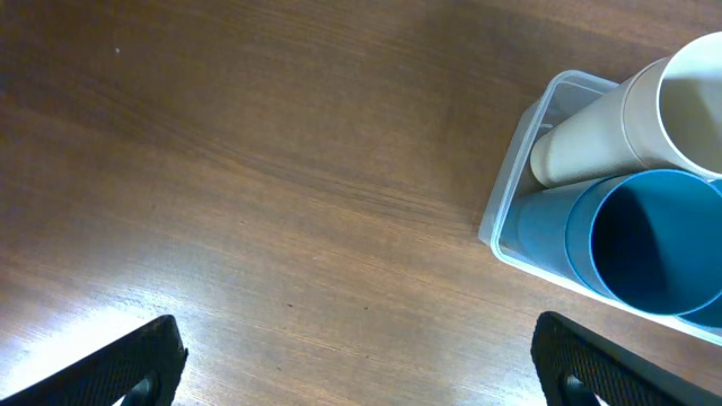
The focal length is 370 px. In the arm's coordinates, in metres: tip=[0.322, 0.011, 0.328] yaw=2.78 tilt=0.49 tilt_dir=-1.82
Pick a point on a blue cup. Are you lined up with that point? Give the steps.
Blue cup: pixel (645, 215)
Where the gripper would land: (376, 241)
Offset right in the picture ≈ 0.209 m
Offset up in the picture ≈ 0.032 m
Picture right, in the arm's axes = (cos(yaw), sin(yaw)) = (cos(2.78), sin(2.78)) = (-0.935, 0.354)
Picture up, in the arm's axes = (-sin(yaw), cos(yaw)) = (-0.354, -0.935)
Move = offset right · picture right + offset up · picture up = 0.209 · (-0.935, 0.354) + 0.032 · (-0.354, -0.935) = (-0.207, 0.044) m
Target = tip + move = (0.322, 0.011) + (-0.207, 0.044) = (0.115, 0.055) m
Length of the move = √((-0.207)² + 0.044²) = 0.212 m
Lined up (within 0.02 m)? 0.212 ≥ 0.02, so no
